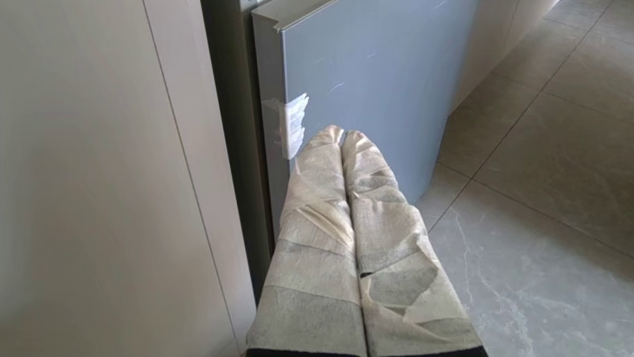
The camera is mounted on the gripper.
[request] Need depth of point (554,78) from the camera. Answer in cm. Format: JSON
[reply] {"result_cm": 178.0}
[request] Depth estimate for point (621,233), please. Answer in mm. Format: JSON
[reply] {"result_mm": 1290}
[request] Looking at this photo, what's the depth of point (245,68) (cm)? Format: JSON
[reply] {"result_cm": 55.9}
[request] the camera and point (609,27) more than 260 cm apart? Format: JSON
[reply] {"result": false}
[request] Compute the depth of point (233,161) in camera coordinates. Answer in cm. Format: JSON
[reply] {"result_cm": 70.8}
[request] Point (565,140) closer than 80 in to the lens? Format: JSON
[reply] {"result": true}
